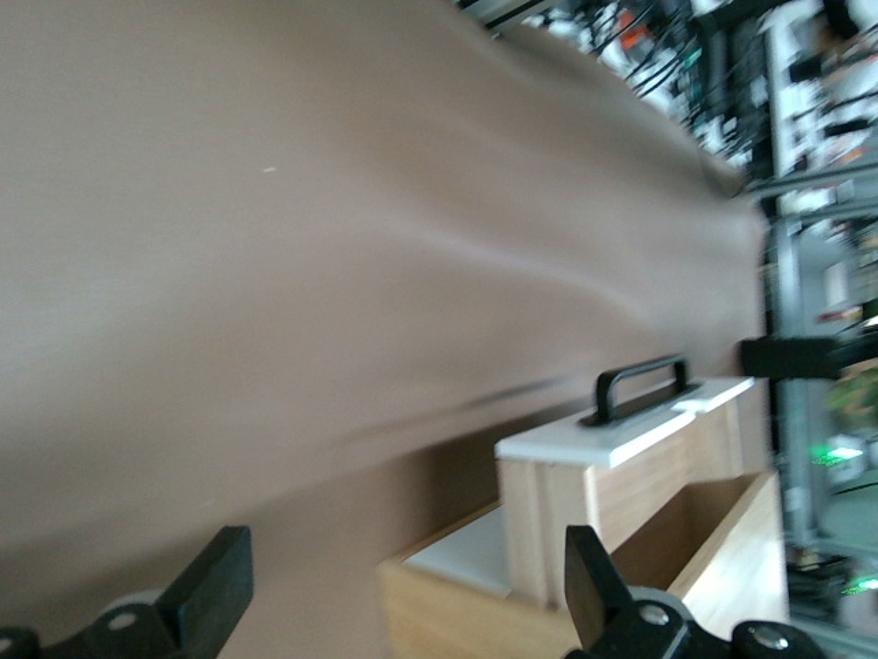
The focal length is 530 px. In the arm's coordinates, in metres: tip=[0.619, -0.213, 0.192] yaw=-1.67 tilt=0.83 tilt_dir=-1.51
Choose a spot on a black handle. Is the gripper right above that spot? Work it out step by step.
Black handle: at (608, 412)
Going straight down, the gripper lands at: (171, 457)
Offset right in the picture: about 0.210 m
Offset up in the picture: about 0.017 m
Picture right, in the arm's axes = (cos(yaw), sin(yaw)) = (cos(-1.67), sin(-1.67)) = (-0.099, -0.995)
Picture up, in the arm's axes = (-sin(yaw), cos(yaw)) = (0.995, -0.099)
Move = offset right * picture right + offset up * picture up = 0.210 * (-0.099, -0.995) + 0.017 * (0.995, -0.099) = (-0.004, -0.211) m
Goal = tip + move = (0.619, -0.213) + (-0.004, -0.211) = (0.615, -0.424) m
Distance to move = sqrt((-0.004)^2 + (-0.211)^2) = 0.211 m
Lined up (within 0.02 m)? 0.211 >= 0.02, so no
